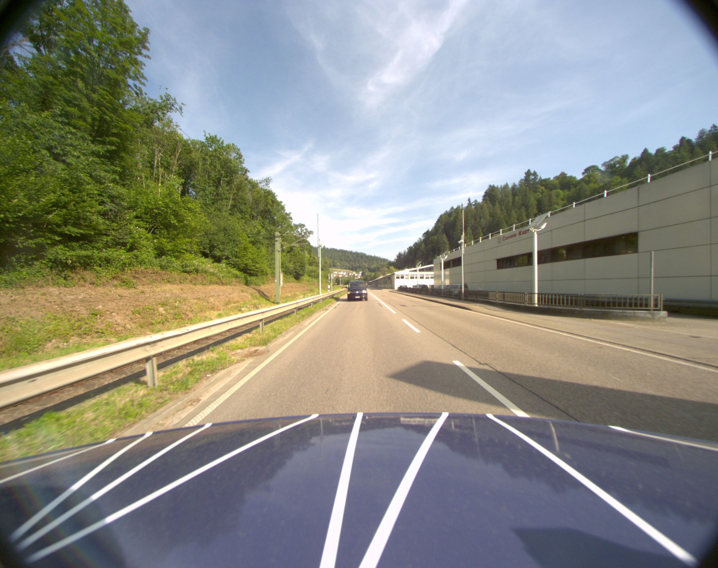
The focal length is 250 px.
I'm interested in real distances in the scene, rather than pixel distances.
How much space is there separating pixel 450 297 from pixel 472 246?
1675 cm

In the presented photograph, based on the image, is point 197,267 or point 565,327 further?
point 197,267

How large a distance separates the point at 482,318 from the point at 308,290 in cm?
4372

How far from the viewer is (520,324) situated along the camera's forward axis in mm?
9237

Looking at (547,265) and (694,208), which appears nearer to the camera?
(694,208)

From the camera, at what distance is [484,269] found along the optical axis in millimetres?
32727

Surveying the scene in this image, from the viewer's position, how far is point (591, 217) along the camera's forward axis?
1714 cm

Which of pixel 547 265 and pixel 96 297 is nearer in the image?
pixel 96 297

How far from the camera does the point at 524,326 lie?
8854 mm

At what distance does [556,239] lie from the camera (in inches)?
793

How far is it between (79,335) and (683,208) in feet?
91.1

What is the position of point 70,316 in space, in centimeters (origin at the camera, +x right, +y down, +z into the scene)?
(-1201, 122, 1046)

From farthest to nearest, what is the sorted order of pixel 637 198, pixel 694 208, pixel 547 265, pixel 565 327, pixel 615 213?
pixel 547 265 > pixel 615 213 > pixel 637 198 > pixel 694 208 > pixel 565 327

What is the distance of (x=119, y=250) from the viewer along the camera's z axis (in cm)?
1719

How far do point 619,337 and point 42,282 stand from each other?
21.8 metres

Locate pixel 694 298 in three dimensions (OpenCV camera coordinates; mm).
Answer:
(16041, 578, 12095)

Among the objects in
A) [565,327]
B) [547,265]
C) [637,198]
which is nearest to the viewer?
[565,327]

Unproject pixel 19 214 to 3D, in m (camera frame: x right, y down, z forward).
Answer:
(-13.03, -2.75, 9.65)

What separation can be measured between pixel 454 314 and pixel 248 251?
26.7 metres

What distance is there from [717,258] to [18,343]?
27.5 m

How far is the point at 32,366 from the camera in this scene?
7622mm

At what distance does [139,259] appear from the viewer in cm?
1718

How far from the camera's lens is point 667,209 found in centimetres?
1315
